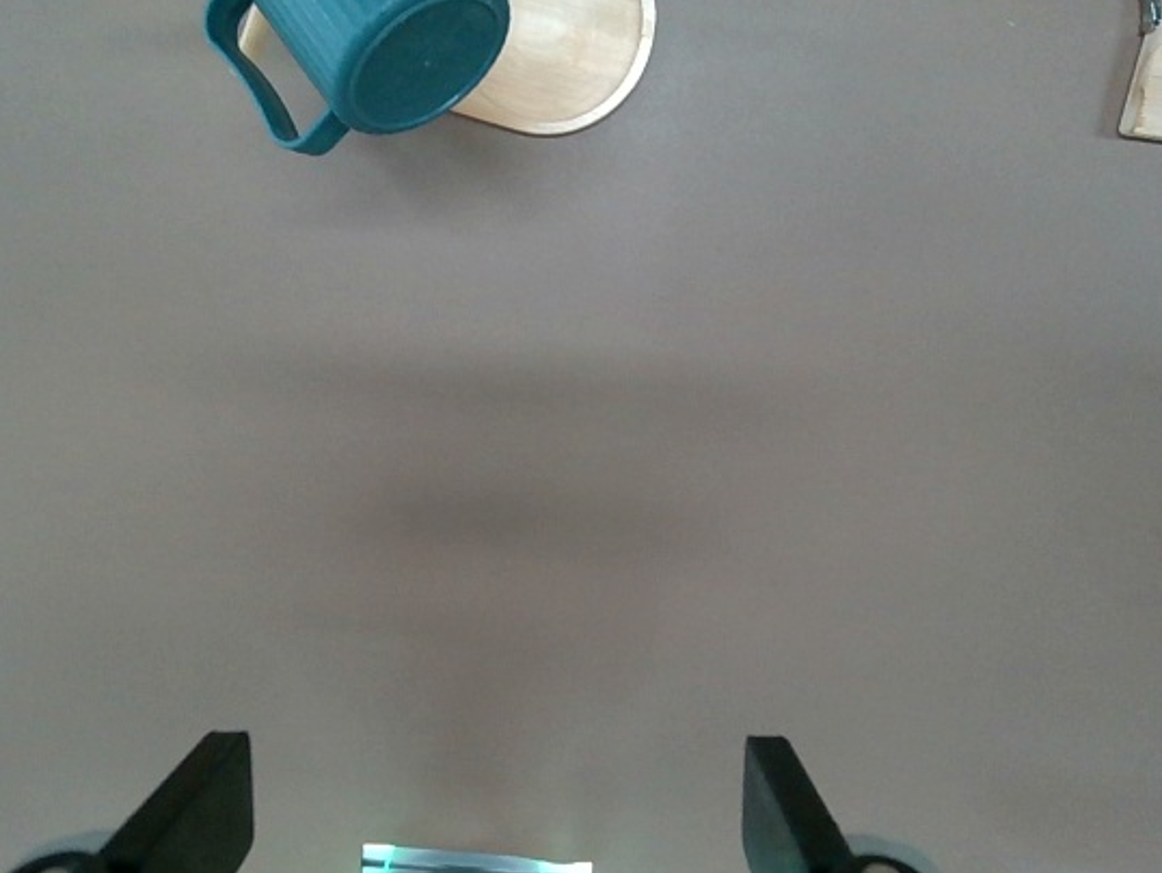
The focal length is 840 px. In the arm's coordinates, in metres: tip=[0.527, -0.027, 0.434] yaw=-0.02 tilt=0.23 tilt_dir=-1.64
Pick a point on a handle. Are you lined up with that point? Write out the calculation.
Handle: at (225, 14)
Where the gripper would land: (546, 328)
Gap right in the image ≈ -0.119 m
Gap up in the image ≈ 0.169 m
Image right, in the arm's axes = (cos(yaw), sin(yaw)) = (cos(-0.02), sin(-0.02)) = (1.000, -0.020)
Image up, in the arm's axes = (-sin(yaw), cos(yaw)) = (0.020, 1.000)
Move = gap right × image right + gap up × image up = -0.119 × (1.000, -0.020) + 0.169 × (0.020, 1.000) = (-0.116, 0.171) m
New position = tip + move = (0.527, -0.027) + (-0.116, 0.171) = (0.411, 0.144) m
Length of the move = √((-0.116)² + 0.171²) = 0.207 m
Lined up (within 0.02 m)? 0.207 ≥ 0.02, so no
